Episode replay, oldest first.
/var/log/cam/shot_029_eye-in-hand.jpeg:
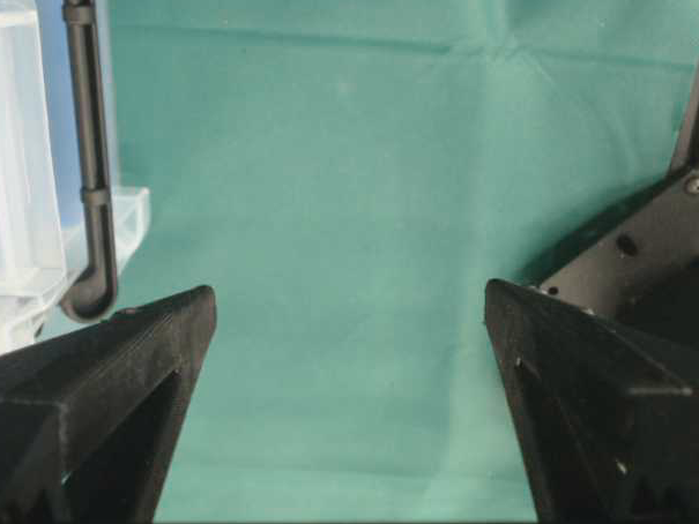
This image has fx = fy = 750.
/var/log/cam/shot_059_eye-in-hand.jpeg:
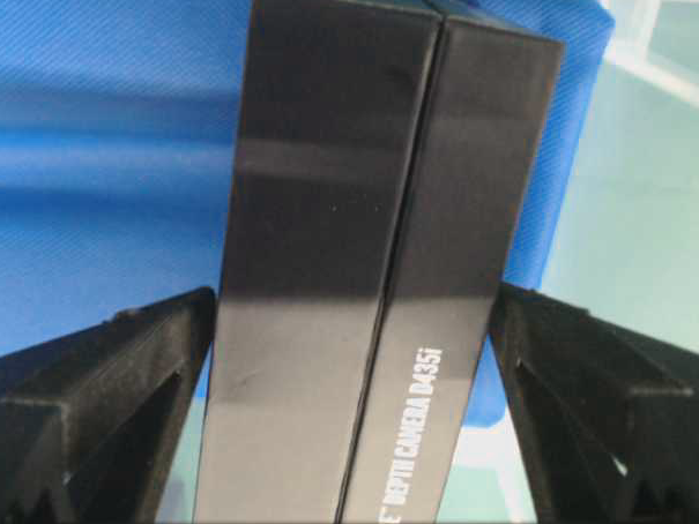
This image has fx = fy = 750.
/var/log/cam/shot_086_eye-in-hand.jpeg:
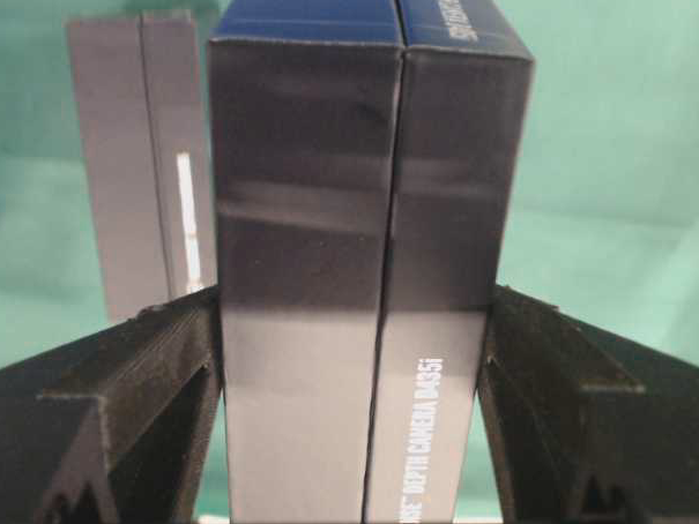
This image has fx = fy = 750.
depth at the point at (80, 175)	0.425 metres
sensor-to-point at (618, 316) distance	0.467 metres
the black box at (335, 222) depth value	0.119 metres
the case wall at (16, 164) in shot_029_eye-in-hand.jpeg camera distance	0.193 metres
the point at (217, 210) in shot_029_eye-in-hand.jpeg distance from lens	0.368 metres
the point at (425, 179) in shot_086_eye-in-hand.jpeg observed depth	0.115 metres
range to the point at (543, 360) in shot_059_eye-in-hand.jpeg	0.124 metres
